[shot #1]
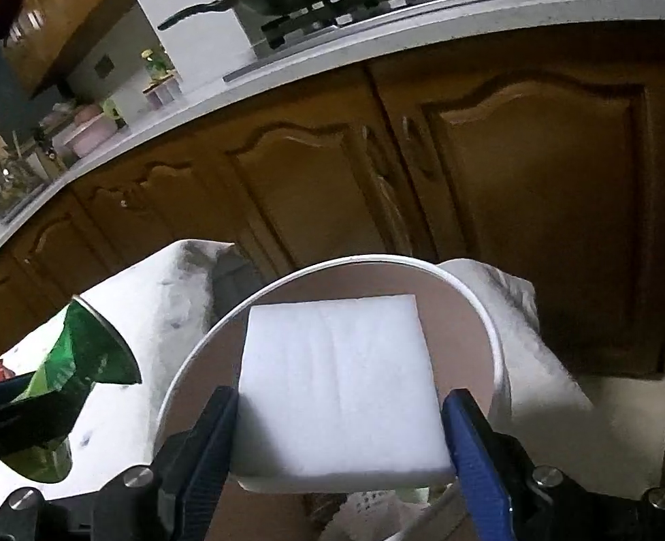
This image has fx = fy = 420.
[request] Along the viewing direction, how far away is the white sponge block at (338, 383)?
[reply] approx. 11.8 cm
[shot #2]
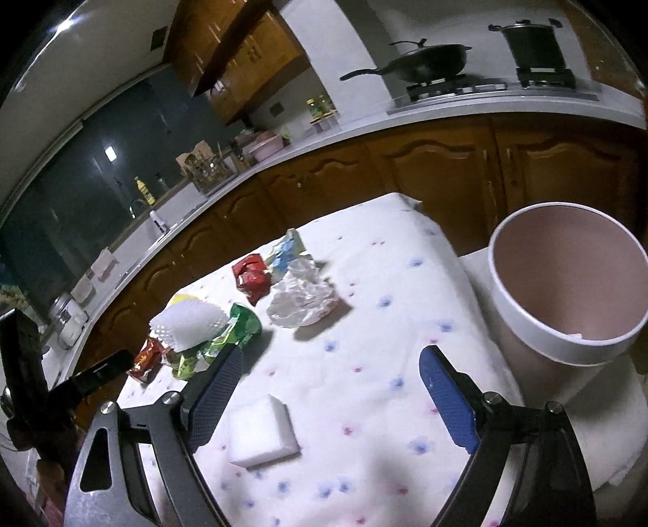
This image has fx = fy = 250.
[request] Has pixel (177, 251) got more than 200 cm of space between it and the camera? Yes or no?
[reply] no
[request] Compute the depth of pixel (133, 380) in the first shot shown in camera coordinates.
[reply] approx. 16.6 cm
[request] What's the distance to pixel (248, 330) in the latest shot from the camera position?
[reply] approx. 28.4 cm
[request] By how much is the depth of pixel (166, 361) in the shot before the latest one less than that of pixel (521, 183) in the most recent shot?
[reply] 16.6 cm
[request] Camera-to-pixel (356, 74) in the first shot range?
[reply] approx. 58.3 cm
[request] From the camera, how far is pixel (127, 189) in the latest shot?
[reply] approx. 139.5 cm
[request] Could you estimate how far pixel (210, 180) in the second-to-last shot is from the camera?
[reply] approx. 93.7 cm
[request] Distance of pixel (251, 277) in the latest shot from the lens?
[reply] approx. 37.5 cm
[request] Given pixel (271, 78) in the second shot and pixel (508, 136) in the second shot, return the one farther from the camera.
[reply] pixel (271, 78) in the second shot
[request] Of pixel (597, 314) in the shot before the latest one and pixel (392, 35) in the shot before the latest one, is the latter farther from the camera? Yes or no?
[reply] no
